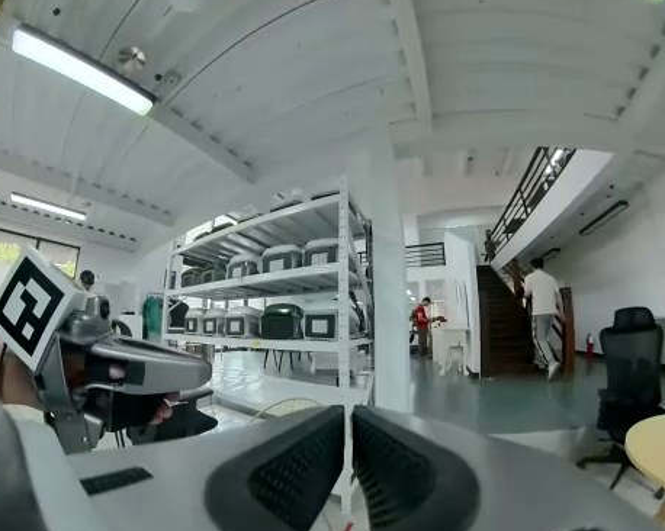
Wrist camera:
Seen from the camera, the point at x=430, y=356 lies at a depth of 4.6 metres.
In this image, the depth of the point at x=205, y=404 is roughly 2.0 metres.
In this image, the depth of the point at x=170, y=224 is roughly 3.3 metres.
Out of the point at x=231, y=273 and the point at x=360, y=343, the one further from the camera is the point at x=231, y=273.
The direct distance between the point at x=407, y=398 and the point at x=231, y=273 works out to 1.6 metres.
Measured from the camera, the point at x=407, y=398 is 1.3 metres away.
